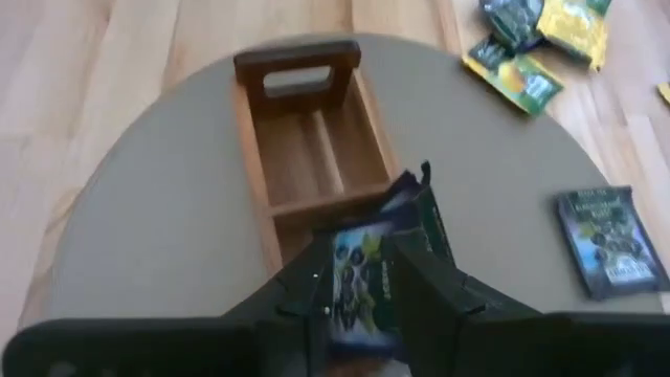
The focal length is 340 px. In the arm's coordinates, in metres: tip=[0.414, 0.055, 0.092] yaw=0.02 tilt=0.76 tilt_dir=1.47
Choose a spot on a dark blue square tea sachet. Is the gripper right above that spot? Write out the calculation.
Dark blue square tea sachet: at (359, 274)
Where the gripper would land: (346, 270)
Offset right in the image ≈ 0.006 m
Offset up in the image ≈ -0.002 m
Image right, in the arm's axes = (cos(yaw), sin(yaw)) = (cos(0.02), sin(0.02)) = (1.000, 0.020)
Image up, in the arm's axes = (-sin(yaw), cos(yaw)) = (-0.020, 1.000)
Move = offset right * image right + offset up * image up = 0.006 * (1.000, 0.020) + (-0.002) * (-0.020, 1.000) = (0.006, -0.002) m
New position = tip + move = (0.414, 0.055) + (0.006, -0.002) = (0.420, 0.053) m
Distance to move = sqrt(0.006^2 + (-0.002)^2) = 0.006 m
Lined up (within 0.02 m)? 0.006 < 0.02, so yes
